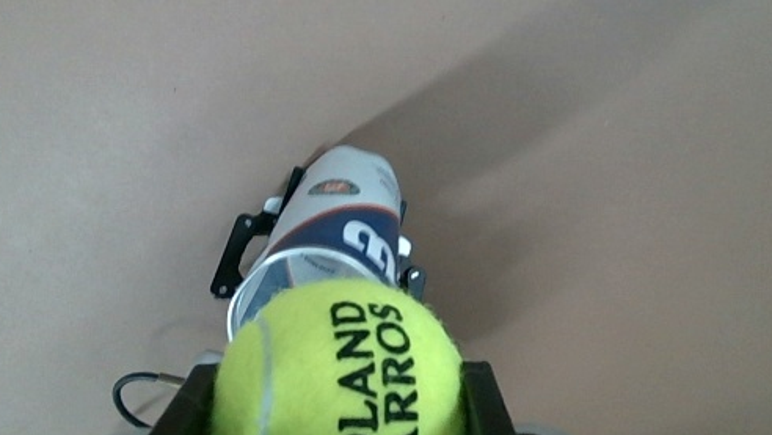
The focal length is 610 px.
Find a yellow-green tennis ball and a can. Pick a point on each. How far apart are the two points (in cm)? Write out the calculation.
Yellow-green tennis ball: pixel (338, 413), depth ≈ 11.5 cm
Can: pixel (338, 225), depth ≈ 28.0 cm
Gap in the image plane ≈ 2.3 cm
Depth gap = 28.0 − 11.5 = 16.5 cm
Total distance = √(gap in the image plane² + depth gap²) = √(2.3² + 16.5²) = 16.7 cm
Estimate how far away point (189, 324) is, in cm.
50.8
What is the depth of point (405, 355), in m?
0.125
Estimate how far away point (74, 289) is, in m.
0.502
